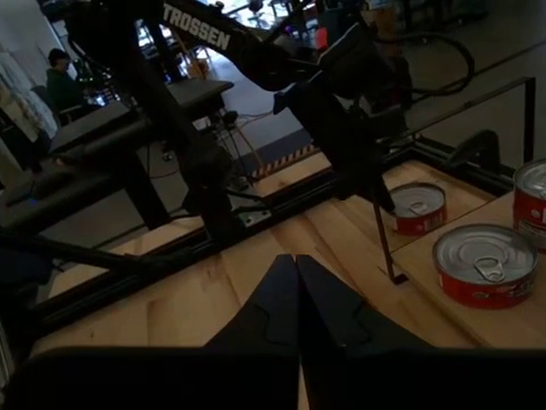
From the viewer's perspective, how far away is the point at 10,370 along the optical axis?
50.4cm

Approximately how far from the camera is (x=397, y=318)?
41.2 cm

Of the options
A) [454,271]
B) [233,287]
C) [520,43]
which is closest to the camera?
[454,271]

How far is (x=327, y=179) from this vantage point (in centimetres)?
68.9

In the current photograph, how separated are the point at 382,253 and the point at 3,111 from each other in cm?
463.9

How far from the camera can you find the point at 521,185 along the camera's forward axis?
0.37 meters

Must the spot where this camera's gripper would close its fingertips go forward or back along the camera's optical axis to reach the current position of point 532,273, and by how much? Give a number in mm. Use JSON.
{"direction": "forward", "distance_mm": 220}

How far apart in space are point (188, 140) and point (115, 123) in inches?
22.95

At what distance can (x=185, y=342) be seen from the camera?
0.48 m

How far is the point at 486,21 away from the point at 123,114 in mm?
4743

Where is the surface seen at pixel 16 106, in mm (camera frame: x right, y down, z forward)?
(-2858, -1096, 3964)

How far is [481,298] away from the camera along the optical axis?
0.33m

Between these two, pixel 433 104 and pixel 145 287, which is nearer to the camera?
pixel 145 287

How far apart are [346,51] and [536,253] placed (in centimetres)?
28.3

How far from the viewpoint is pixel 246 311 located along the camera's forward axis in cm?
7.0

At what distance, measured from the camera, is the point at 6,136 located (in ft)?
11.62

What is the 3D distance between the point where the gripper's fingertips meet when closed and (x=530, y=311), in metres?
0.31

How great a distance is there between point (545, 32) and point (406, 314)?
418.4 cm

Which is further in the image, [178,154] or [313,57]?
[178,154]

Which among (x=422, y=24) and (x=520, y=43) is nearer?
(x=520, y=43)

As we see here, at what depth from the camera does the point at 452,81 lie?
3.17 m

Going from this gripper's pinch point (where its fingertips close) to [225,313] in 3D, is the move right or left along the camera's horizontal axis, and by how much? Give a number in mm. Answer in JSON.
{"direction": "left", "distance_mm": 71}

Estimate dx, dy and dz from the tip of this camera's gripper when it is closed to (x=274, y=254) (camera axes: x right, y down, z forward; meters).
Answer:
(-0.004, 0.058, 0.468)

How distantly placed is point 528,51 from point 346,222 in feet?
11.51

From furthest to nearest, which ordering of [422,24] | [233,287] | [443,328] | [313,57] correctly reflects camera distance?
[422,24]
[233,287]
[313,57]
[443,328]

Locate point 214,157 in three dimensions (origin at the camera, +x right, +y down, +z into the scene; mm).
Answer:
(-91, -73, 568)

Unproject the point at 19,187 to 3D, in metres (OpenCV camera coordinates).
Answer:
(-0.817, -0.057, 1.149)
